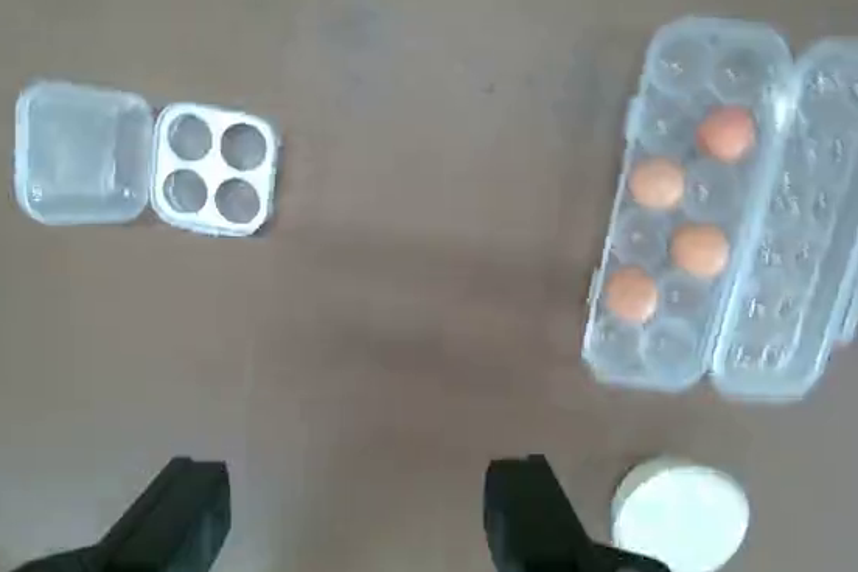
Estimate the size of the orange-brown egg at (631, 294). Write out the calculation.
True size ≈ 4.8 cm
Endpoints: (631, 268), (631, 322)
Size in the image = 322 - 268 = 54 px
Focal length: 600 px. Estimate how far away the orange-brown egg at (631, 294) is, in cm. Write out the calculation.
Depth = focal length · true size / size in the image = 600 · 4.8 / 54 = 53.3 cm
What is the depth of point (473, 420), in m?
0.590
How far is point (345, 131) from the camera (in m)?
0.531
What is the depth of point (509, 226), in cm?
54.4
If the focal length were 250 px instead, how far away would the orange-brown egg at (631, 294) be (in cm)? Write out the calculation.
Depth = focal length · true size / size in the image = 250 · 4.8 / 54 = 22.2 cm
